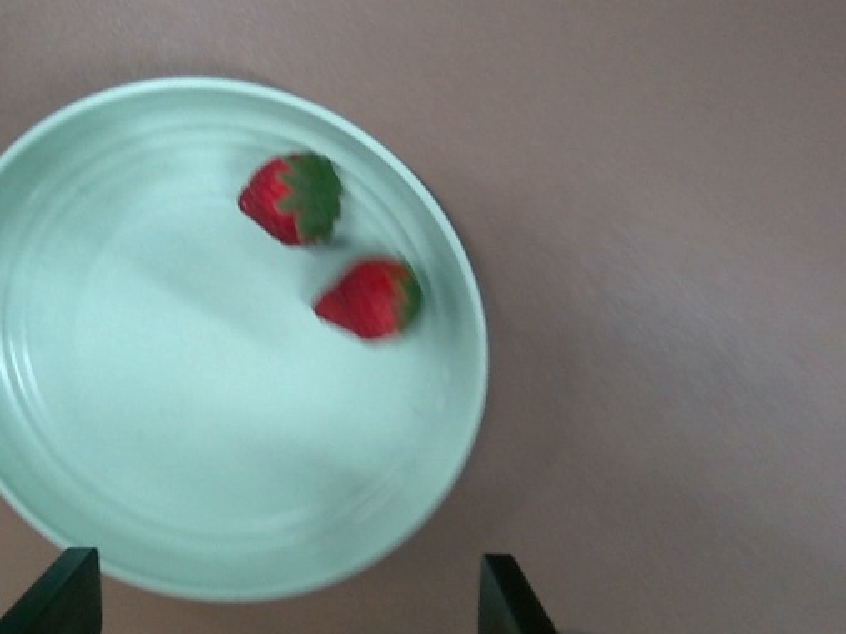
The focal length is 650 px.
gripper translation to the strawberry @ (290, 197): left by 0.003 m, up by 0.106 m, forward by 0.051 m
finger alignment to the round pale mint-green glossy plate @ (154, 393): left by 0.060 m, up by 0.035 m
estimated depth of the round pale mint-green glossy plate @ (154, 393): 0.256 m
